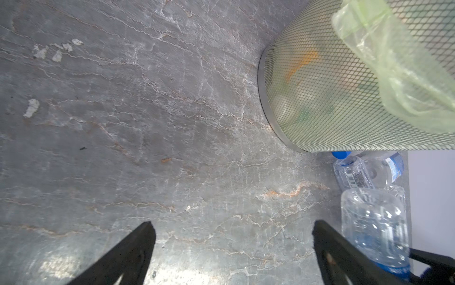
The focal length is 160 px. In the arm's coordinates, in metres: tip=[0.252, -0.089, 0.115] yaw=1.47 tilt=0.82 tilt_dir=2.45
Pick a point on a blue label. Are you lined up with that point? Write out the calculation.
Blue label: pixel (402, 270)
Going straight down, the gripper lands at: (180, 204)
Offset right in the picture ~ 0.272 m
Offset up in the picture ~ -0.089 m
Picture right, in the arm's axes = (cos(yaw), sin(yaw)) = (cos(1.47), sin(1.47)) = (0.101, 0.995)
Picture up, in the arm's axes = (-sin(yaw), cos(yaw)) = (-0.995, 0.101)
Move = offset right * picture right + offset up * picture up = 0.272 * (0.101, 0.995) + (-0.089) * (-0.995, 0.101) = (0.116, 0.262) m
New position = tip + move = (0.252, -0.089) + (0.116, 0.262) = (0.368, 0.173) m
Distance to move = sqrt(0.116**2 + 0.262**2) = 0.287 m
Lined up (within 0.02 m)? 0.287 >= 0.02, so no
